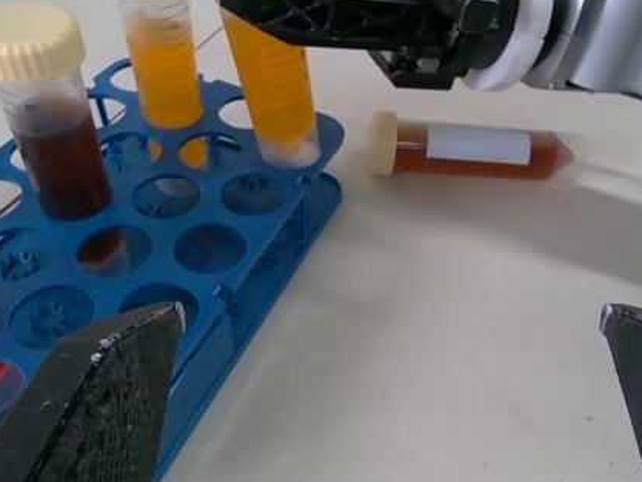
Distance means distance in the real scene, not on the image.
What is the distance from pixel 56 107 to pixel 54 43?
2.2cm

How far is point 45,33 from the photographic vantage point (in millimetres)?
205

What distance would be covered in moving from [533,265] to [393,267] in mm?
72

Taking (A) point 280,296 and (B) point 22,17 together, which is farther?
(A) point 280,296

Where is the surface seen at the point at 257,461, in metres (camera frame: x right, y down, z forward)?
(-0.023, 0.082, 0.222)

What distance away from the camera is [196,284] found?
0.228 m

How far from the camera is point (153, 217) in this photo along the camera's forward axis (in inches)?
9.99

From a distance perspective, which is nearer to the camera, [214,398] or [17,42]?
[17,42]

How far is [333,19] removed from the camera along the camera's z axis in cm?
22.5

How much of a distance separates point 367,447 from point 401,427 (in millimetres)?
17

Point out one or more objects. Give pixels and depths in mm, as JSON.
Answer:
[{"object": "cream cap", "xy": [25, 43], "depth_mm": 200}]

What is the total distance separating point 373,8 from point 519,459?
0.178 meters

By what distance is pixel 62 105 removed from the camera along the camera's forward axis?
0.218 m

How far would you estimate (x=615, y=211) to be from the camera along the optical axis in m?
0.337

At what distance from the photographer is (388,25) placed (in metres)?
0.229

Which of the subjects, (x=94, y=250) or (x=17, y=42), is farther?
(x=94, y=250)

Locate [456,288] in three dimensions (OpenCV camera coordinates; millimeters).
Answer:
(65, 23, 289)

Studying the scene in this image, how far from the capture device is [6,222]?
0.808 feet
